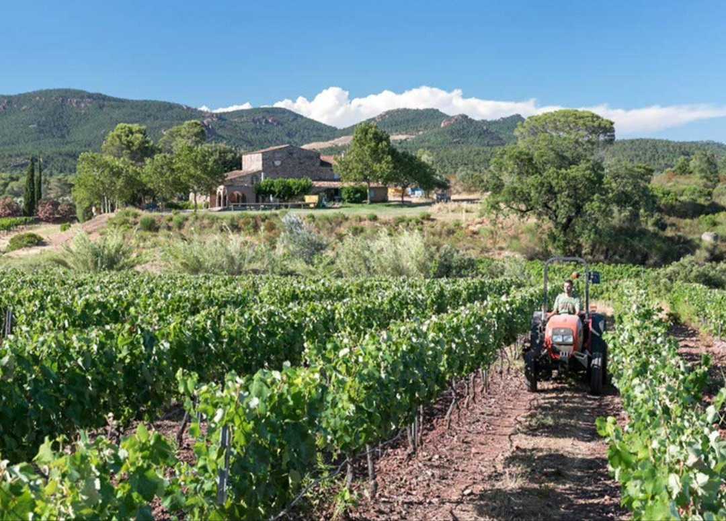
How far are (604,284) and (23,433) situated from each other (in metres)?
29.4

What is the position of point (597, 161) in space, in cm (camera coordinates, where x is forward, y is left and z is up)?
(3997, -1374, 579)

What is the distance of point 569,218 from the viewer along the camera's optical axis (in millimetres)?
39094

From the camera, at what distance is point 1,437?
16.1 ft

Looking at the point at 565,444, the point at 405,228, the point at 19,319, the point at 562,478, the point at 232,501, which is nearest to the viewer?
the point at 232,501

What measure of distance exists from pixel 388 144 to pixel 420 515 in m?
54.1

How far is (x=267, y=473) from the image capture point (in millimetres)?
4215

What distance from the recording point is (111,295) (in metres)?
11.8

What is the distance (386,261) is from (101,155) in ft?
135

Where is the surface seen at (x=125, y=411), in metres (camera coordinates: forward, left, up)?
(6.25, 2.18, -1.38)

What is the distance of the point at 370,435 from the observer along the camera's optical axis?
18.2 feet

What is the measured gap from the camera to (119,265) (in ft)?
82.0

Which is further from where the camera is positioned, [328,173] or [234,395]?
[328,173]

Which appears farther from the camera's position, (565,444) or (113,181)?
(113,181)

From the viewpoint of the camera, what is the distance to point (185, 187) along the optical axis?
5384cm

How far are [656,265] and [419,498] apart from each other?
40132 mm

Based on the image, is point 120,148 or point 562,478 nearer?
point 562,478

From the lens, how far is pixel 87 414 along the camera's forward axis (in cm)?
573

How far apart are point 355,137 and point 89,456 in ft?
185

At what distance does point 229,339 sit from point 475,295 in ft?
32.5

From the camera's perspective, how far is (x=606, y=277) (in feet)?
113

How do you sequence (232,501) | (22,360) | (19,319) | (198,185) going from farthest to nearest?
(198,185)
(19,319)
(22,360)
(232,501)

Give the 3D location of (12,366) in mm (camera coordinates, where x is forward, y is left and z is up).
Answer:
(5059, 2602, -783)
